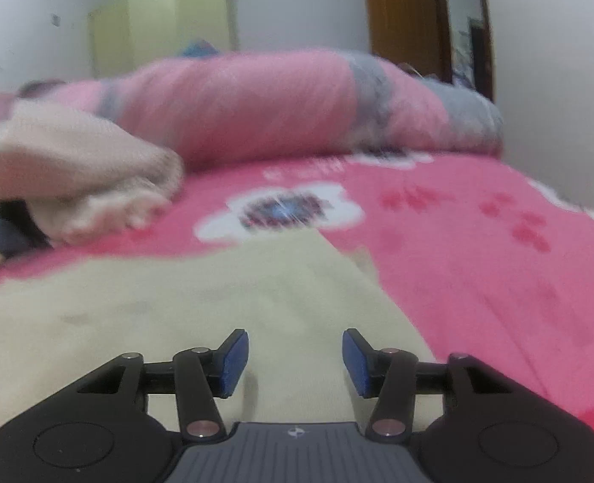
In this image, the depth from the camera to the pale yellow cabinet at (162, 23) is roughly 169.5cm.
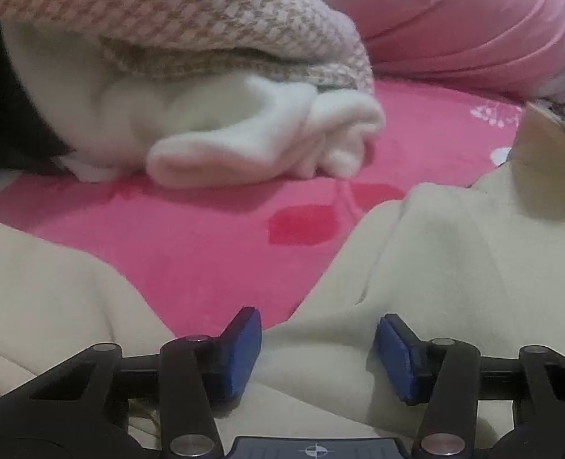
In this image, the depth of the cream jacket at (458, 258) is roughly 18.3cm.
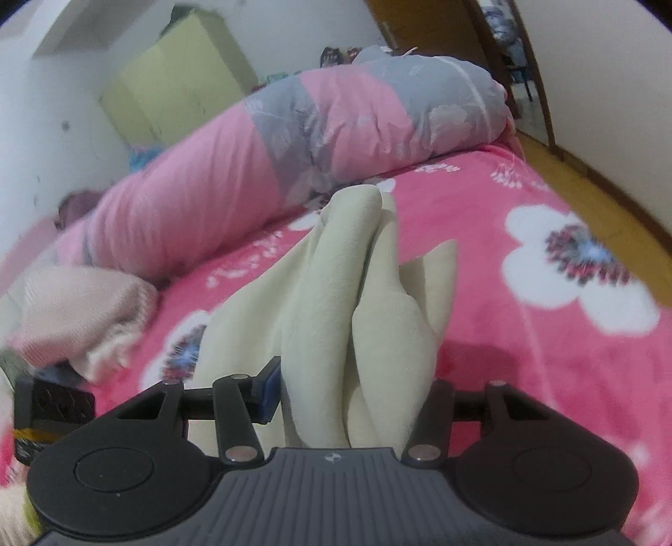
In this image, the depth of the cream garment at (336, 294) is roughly 10.8cm.
